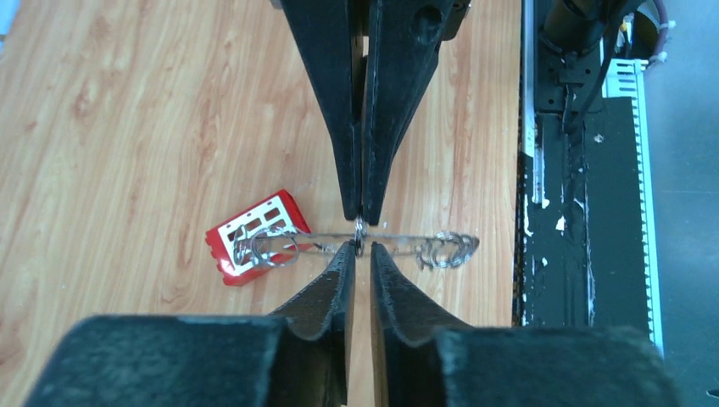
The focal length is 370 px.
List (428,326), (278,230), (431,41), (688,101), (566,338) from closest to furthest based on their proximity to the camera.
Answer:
(566,338), (428,326), (431,41), (278,230), (688,101)

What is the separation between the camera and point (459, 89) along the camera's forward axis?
1.416 feet

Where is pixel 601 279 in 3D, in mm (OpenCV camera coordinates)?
(236, 73, 364)

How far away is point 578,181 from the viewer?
391 millimetres

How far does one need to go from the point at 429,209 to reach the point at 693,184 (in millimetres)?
275

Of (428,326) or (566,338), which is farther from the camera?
(428,326)

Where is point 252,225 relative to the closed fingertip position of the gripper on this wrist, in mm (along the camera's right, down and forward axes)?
(-117, 2, 231)

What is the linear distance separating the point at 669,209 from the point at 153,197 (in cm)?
57.2

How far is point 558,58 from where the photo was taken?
1.377ft

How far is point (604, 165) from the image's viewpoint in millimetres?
391

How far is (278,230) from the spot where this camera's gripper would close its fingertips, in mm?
243

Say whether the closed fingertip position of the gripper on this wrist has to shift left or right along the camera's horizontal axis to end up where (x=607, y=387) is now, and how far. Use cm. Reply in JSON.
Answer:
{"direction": "right", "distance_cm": 2.2}

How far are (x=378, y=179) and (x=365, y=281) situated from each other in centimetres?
27.5

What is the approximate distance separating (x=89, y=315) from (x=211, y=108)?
27.8cm

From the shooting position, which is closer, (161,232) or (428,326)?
(428,326)

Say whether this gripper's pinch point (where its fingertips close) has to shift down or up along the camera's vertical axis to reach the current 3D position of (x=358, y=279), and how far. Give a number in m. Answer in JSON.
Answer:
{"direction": "down", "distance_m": 0.060}

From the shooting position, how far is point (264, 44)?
1.551ft

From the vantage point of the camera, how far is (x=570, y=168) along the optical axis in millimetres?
397

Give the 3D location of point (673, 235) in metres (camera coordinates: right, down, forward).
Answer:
(0.314, 0.029, 0.369)

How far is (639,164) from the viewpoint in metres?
0.39

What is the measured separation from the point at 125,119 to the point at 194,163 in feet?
0.39

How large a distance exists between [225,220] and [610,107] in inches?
17.86

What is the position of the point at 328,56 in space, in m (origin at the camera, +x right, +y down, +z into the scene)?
(-0.011, -0.043, 0.103)

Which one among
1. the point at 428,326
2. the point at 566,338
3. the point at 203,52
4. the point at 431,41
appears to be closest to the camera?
the point at 566,338

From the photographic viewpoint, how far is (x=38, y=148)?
46.9 cm

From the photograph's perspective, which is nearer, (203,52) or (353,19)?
(353,19)

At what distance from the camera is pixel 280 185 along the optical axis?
0.42m
